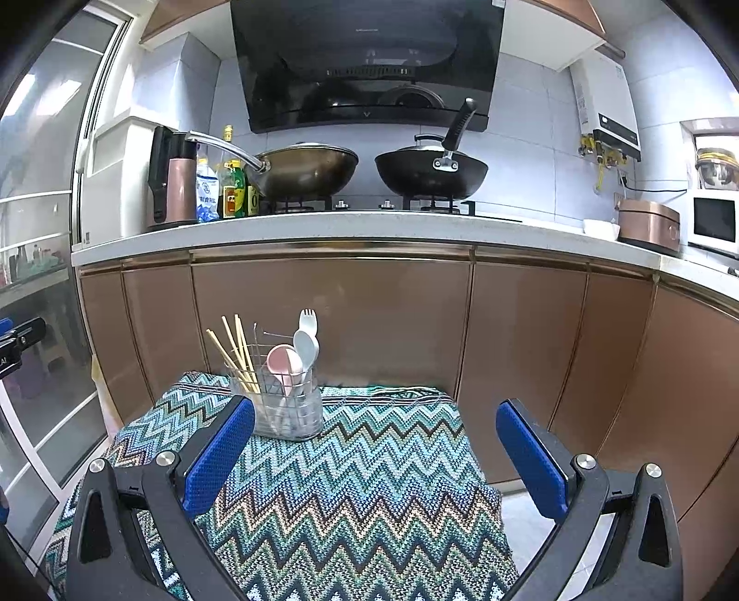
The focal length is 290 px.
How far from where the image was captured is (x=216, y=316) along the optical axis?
0.534 m

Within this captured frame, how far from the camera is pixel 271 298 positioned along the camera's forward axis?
520mm

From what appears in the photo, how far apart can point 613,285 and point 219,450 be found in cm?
75.7

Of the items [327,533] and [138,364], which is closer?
[327,533]

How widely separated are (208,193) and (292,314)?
0.502 metres

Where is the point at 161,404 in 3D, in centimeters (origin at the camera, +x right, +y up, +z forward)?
(-43.3, -18.1, 43.4)

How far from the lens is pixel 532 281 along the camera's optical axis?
0.503m

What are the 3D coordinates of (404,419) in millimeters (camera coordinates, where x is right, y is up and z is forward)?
(49, -179, 467)

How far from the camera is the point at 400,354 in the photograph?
0.558 m

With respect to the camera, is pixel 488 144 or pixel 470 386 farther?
pixel 488 144

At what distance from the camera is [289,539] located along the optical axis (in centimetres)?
24.1

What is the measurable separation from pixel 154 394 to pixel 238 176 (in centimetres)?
75.3

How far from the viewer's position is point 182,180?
519 millimetres

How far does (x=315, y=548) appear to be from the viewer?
0.234 meters

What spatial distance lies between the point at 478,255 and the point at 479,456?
523mm

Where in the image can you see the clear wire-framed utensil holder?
(287, 407)

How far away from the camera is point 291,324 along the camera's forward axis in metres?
0.538
